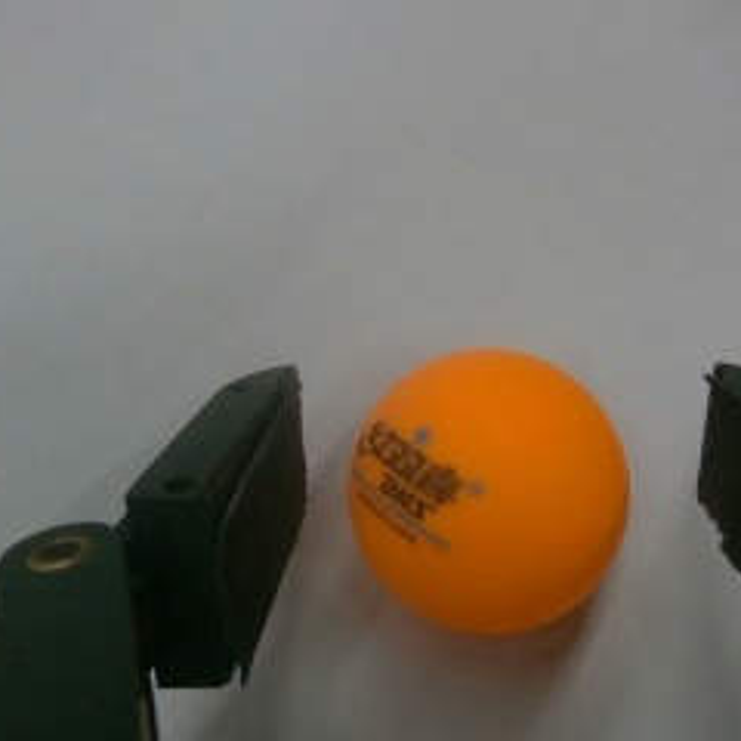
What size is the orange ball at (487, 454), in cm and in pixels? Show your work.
Real span ≈ 3.7 cm
Edge pixels: (487, 350), (487, 634)
Span in the image = 634 - 350 = 284 px
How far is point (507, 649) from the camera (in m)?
0.106
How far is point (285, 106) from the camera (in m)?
0.171
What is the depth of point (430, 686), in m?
0.101
